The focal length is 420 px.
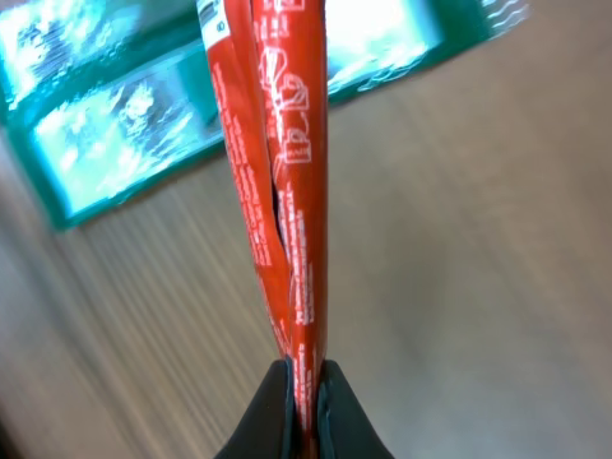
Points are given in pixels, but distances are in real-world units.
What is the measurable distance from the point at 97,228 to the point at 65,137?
0.060 m

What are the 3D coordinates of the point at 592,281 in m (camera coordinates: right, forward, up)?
(0.153, 0.220, -0.028)

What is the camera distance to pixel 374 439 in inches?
2.37

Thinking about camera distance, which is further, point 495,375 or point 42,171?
point 42,171

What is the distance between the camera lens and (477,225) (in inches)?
8.95

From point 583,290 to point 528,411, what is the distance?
0.074m

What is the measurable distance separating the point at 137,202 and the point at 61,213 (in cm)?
5.0

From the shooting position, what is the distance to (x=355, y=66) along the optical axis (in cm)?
23.2

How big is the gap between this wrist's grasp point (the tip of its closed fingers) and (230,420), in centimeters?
19.0

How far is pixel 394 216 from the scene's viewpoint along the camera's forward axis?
23.4 centimetres

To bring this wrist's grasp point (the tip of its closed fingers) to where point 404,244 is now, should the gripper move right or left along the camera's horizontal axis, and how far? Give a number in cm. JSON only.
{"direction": "right", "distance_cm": 5.6}

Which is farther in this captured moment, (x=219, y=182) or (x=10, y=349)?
(x=10, y=349)

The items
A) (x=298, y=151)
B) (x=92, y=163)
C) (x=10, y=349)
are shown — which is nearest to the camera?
(x=298, y=151)

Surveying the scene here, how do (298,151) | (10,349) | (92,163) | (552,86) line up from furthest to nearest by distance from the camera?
(10,349) > (92,163) > (552,86) > (298,151)

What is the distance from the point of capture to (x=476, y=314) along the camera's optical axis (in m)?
0.230

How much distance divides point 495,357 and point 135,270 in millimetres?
221

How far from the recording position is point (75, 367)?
275 millimetres

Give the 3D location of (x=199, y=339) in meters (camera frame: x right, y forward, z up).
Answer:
(-0.067, 0.258, -0.069)

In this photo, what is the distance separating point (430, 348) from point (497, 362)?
0.037m

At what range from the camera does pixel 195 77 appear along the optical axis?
0.234 metres

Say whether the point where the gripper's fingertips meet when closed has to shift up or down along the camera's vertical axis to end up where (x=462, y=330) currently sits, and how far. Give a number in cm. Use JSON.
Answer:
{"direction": "down", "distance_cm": 2.2}

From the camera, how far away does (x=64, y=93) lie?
250 mm

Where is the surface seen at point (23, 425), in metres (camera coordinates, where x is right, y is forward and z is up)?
(-0.197, 0.285, -0.136)

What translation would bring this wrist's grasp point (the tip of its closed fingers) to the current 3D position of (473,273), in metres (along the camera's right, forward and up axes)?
(0.093, 0.134, 0.010)

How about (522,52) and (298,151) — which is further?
(522,52)

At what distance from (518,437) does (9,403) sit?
13.03 inches

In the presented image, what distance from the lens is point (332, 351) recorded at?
0.804 feet
